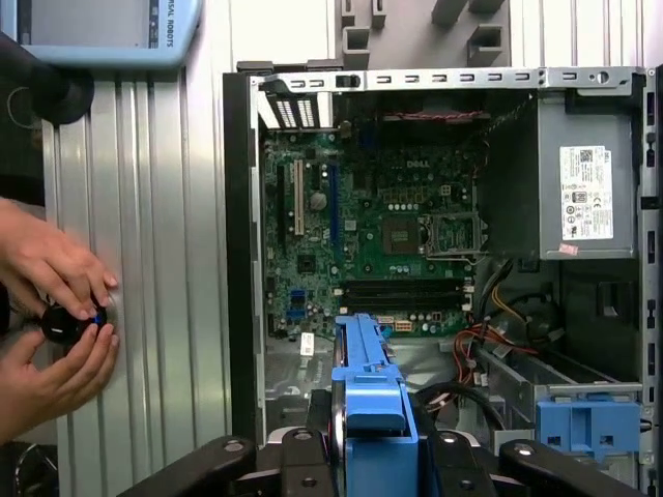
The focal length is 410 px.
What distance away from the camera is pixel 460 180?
0.478m

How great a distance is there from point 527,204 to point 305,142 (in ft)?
0.826

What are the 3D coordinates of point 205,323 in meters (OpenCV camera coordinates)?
(-0.155, 0.086, 0.503)

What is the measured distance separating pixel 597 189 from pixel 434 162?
18.1cm

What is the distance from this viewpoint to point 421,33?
48.8 centimetres

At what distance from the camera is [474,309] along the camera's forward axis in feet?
1.583

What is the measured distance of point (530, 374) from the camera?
1.367ft

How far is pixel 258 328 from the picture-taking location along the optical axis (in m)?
0.333

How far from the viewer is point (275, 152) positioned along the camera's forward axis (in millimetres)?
479

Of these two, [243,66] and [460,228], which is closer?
[243,66]

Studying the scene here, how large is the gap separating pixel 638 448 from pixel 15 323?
26.79 inches

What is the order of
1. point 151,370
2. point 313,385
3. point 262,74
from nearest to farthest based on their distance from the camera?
point 262,74, point 313,385, point 151,370

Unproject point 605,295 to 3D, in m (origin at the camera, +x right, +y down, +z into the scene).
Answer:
(0.232, 0.035, 0.343)

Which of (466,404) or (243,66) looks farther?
(466,404)

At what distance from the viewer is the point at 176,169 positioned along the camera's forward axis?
0.499 metres

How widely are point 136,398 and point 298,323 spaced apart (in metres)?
0.228

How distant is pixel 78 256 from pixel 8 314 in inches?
5.85

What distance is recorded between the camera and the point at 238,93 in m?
0.326

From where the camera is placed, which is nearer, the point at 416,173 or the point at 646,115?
the point at 646,115

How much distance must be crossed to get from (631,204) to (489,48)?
23.2 centimetres

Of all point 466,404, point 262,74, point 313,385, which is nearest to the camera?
point 262,74

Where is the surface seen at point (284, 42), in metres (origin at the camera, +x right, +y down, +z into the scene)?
(-0.057, -0.257, 0.495)

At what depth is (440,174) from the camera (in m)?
0.478
